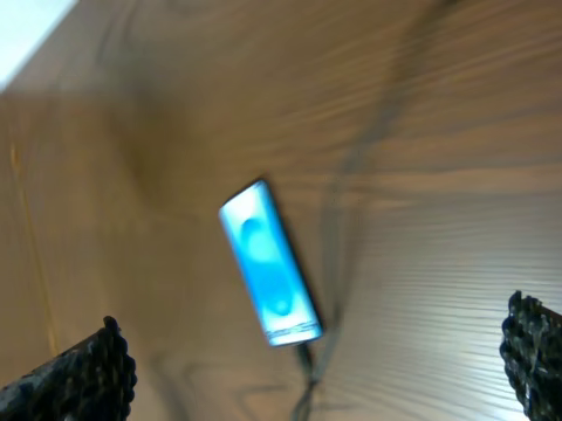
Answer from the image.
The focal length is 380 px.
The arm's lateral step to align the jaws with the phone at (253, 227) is 5.1 centimeters left.
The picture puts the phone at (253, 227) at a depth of 37.7 centimeters.
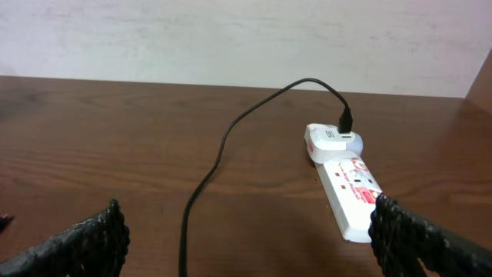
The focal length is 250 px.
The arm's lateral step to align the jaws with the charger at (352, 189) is 12.7 centimeters right.
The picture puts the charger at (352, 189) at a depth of 29.2 centimeters.
